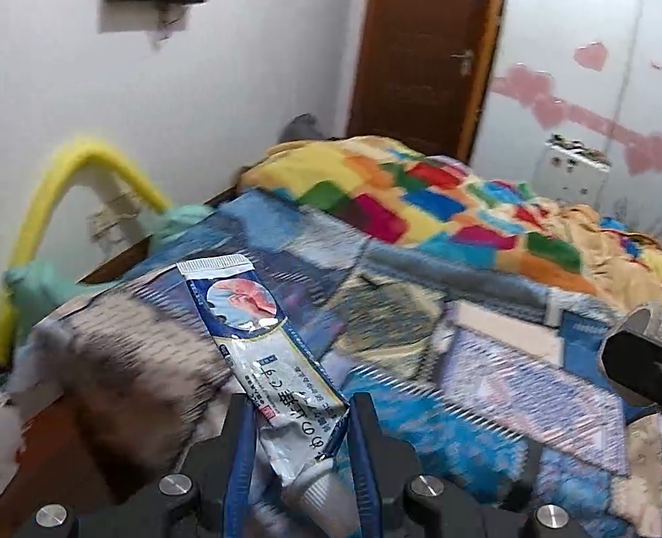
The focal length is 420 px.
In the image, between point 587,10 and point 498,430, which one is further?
point 587,10

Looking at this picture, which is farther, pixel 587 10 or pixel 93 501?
pixel 587 10

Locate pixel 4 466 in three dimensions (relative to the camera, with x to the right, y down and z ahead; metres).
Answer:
(-0.711, 0.419, 0.623)

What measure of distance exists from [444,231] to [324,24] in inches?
81.26

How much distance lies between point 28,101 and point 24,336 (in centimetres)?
59.8

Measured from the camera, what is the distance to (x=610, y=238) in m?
1.182

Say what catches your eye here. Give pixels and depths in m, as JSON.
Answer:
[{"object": "squeezed tube", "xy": [279, 381], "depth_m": 0.122}]

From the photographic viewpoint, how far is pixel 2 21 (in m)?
0.611

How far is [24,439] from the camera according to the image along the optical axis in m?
0.733

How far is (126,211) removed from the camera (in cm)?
130.0

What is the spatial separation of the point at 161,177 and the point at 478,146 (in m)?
1.696

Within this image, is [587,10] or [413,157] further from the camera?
[587,10]

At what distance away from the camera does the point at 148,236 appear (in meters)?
1.454

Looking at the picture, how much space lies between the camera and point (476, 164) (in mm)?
2257

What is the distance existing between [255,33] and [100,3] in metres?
0.913

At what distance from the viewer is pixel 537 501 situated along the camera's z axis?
0.387m

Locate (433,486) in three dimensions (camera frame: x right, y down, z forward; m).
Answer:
(0.021, 0.043, 0.073)

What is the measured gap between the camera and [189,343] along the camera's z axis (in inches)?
18.11
